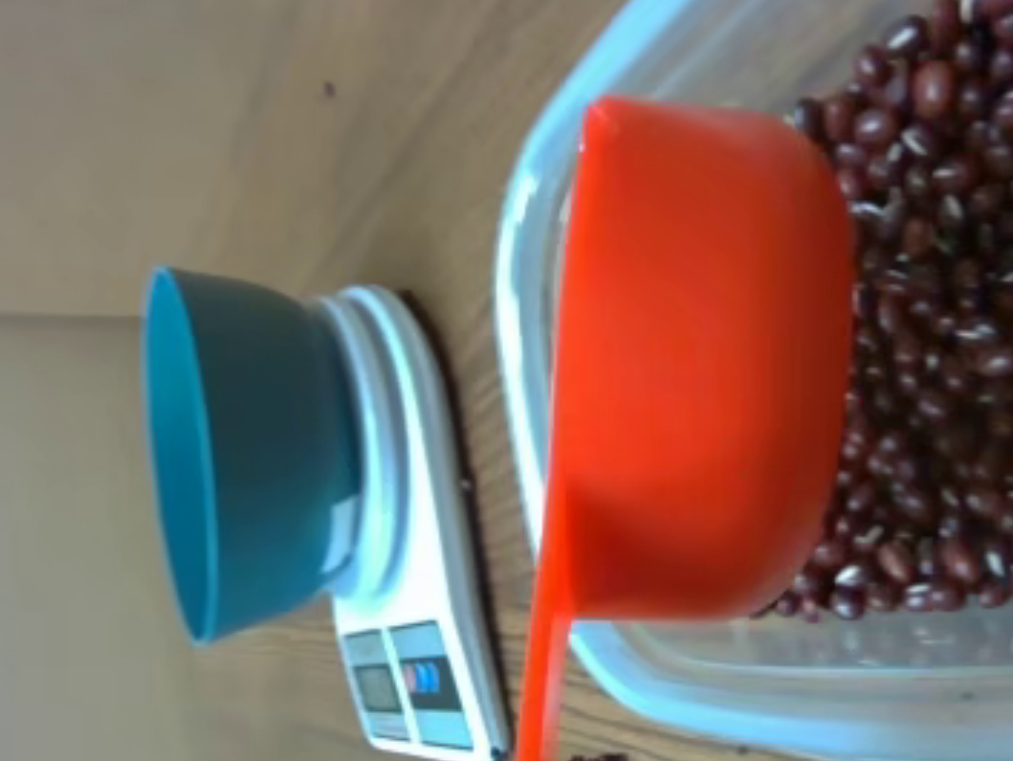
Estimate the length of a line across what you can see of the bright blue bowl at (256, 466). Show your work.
Physical span ≈ 13.6 cm
Edges: (237, 283), (271, 614)
Span in pixels = sqrt((271 - 237)^2 + (614 - 283)^2) = 333 px
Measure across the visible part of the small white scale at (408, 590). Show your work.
Physical span ≈ 21.4 cm
Edges: (352, 287), (436, 760)
Span in pixels = sqrt((436 - 352)^2 + (760 - 287)^2) = 480 px
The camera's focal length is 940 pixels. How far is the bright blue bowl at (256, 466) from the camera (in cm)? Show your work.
Distance from the camera = focal length * physical span / span in pixels = 940 * 13.6 / 333 = 38.4 cm
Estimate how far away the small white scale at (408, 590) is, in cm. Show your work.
Distance from the camera = focal length * physical span / span in pixels = 940 * 21.4 / 480 = 41.9 cm
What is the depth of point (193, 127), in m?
0.69
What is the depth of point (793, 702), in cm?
13.7
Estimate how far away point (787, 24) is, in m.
0.14
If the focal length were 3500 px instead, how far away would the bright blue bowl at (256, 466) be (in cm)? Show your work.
Distance from the camera = focal length * physical span / span in pixels = 3500 * 13.6 / 333 = 142.9 cm
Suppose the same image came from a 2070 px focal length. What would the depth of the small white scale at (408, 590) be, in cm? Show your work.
Distance from the camera = focal length * physical span / span in pixels = 2070 * 21.4 / 480 = 92.3 cm
